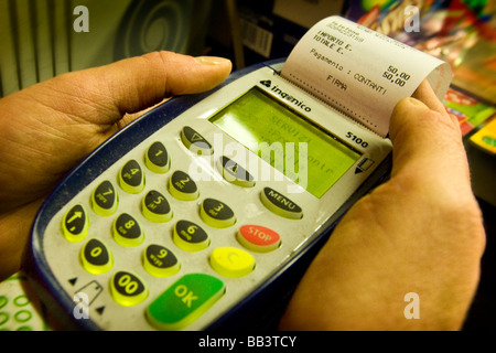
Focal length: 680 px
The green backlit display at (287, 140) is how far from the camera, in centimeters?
26.4 centimeters
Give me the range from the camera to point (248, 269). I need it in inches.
9.0 inches
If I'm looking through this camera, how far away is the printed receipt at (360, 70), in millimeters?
262 millimeters
